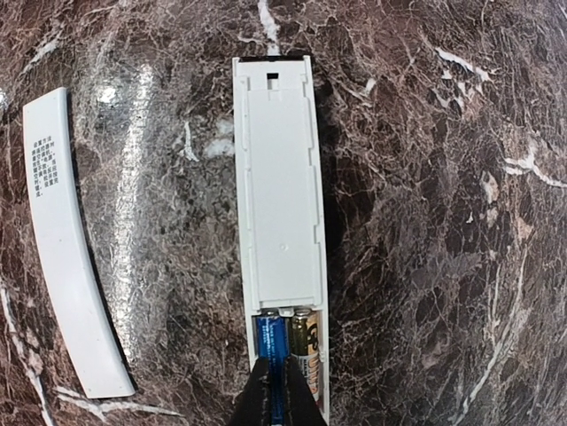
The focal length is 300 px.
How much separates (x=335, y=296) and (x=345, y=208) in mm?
38

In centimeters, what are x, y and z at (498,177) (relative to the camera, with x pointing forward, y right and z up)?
(13.1, 11.9, 2.0)

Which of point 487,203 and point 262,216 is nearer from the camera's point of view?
point 262,216

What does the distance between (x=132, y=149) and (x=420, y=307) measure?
14.8 centimetres

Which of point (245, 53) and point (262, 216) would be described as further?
point (245, 53)

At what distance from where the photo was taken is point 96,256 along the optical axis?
117mm

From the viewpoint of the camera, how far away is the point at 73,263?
112mm

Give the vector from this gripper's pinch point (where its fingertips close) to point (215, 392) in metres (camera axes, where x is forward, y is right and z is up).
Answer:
(0.025, -0.027, -0.028)

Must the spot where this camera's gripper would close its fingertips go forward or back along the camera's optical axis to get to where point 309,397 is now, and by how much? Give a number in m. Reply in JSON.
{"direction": "back", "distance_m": 0.026}

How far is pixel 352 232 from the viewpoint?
4.92 inches

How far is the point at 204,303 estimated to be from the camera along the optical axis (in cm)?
12.0

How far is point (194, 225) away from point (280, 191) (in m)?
0.042

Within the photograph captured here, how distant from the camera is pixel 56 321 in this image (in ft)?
0.376

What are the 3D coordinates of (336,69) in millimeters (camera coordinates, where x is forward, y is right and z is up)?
(127, 28, 66)

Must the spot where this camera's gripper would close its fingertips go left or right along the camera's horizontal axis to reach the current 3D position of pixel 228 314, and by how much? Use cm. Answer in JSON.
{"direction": "left", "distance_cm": 2.0}

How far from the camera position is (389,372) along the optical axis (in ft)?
0.407

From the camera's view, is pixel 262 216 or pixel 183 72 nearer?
pixel 262 216

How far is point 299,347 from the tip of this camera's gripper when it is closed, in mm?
11

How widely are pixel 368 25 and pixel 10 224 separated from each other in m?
0.210

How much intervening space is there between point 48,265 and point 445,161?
0.634ft

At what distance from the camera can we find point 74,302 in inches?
4.41

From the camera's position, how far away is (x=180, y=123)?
0.400ft

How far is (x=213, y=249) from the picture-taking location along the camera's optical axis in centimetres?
12.1

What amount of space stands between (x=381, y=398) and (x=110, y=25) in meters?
0.234

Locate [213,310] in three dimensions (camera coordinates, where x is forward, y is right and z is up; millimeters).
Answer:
(120, -25, -40)
